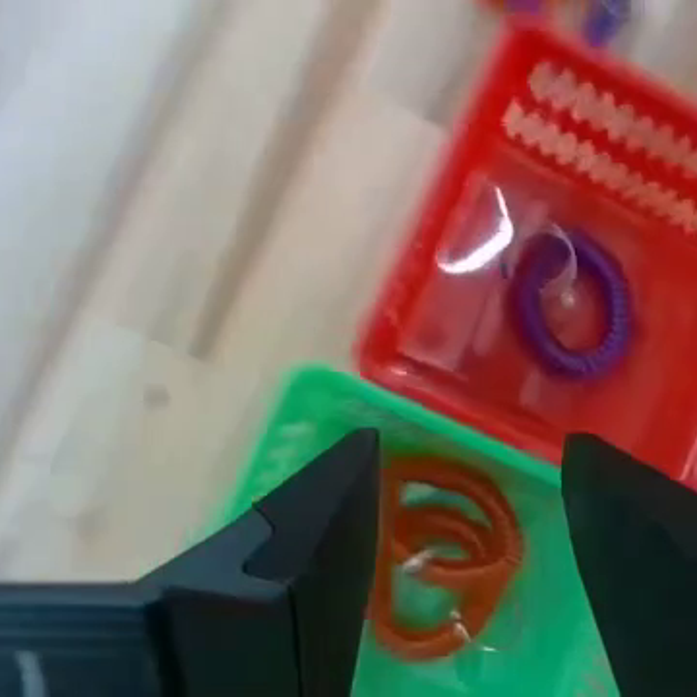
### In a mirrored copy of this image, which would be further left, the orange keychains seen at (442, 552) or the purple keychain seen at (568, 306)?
the purple keychain

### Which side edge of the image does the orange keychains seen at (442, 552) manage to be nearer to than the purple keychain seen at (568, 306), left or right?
left

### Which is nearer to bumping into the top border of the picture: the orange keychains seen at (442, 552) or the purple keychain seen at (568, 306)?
the purple keychain

